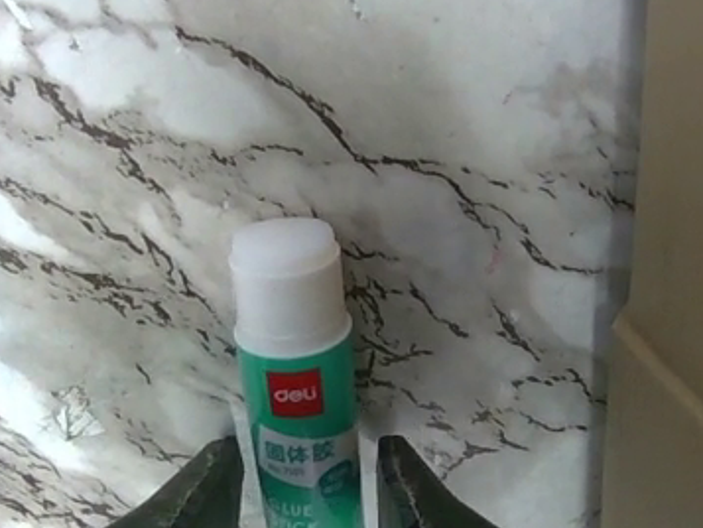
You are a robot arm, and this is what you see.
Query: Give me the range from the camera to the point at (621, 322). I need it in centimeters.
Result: Somewhere near 14.0 cm.
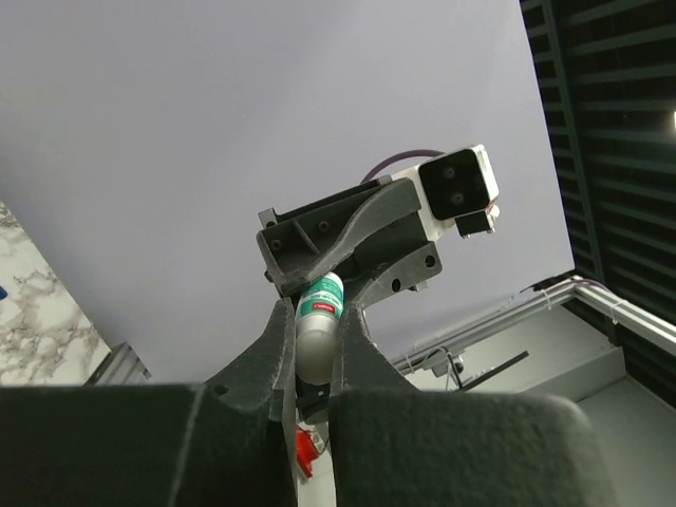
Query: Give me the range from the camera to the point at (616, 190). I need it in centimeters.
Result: Somewhere near 228.8 cm.
